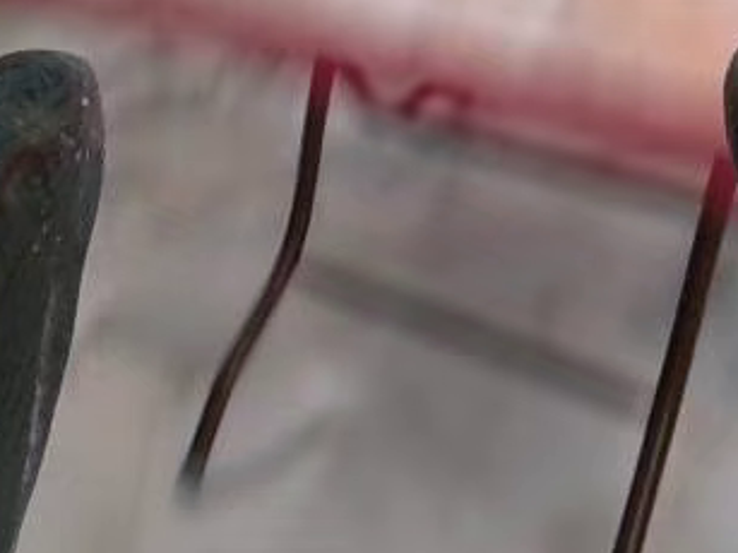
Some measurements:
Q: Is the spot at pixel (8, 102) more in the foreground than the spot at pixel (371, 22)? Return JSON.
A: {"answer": true}
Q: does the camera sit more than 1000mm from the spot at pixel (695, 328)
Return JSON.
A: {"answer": false}
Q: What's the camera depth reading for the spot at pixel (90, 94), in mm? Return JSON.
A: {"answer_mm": 93}
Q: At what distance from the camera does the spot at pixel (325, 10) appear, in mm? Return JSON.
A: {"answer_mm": 255}
